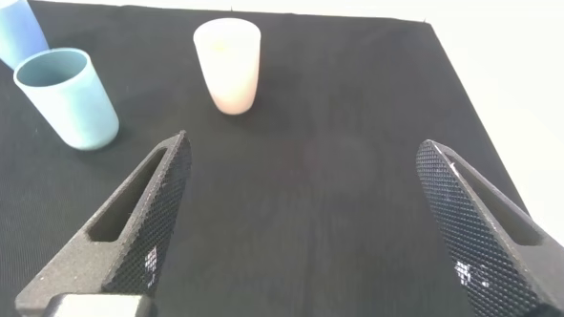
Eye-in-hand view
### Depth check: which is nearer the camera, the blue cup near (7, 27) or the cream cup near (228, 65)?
the cream cup

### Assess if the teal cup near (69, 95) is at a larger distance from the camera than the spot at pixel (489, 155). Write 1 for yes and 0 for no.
0

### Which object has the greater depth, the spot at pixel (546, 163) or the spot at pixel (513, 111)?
The spot at pixel (513, 111), by depth.

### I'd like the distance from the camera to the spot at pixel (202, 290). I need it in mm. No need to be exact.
The depth is 287 millimetres.

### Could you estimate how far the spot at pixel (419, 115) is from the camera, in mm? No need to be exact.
Around 447 millimetres.

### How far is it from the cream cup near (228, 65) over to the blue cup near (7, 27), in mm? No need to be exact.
About 320 millimetres.

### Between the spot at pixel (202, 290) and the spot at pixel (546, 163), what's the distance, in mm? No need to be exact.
428 millimetres

